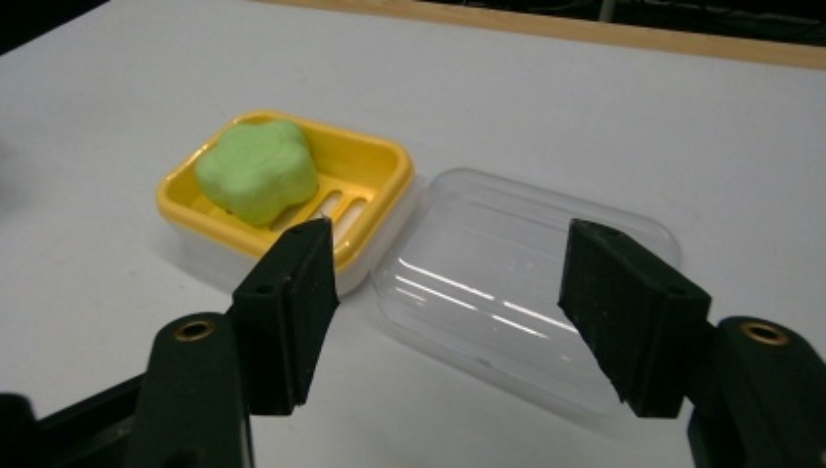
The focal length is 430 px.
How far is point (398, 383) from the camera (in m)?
0.189
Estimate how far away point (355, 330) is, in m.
0.207
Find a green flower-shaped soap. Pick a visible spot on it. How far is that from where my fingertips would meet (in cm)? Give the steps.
Where the fingertips would meet: pixel (445, 258), depth ~ 11.2 cm
Green flower-shaped soap: pixel (256, 168), depth ~ 22.4 cm
Forward = object depth - fingertip depth = 22.4 - 11.2 = 11.2 cm
Right of the fingertips ~ -9.1 cm
Down from the fingertips ~ -4.1 cm
Straight-line distance = sqrt(forward**2 + right**2 + down**2) = sqrt(11.2**2 + (-9.1)**2 + (-4.1)**2) = 15.0 cm
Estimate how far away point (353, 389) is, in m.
0.189
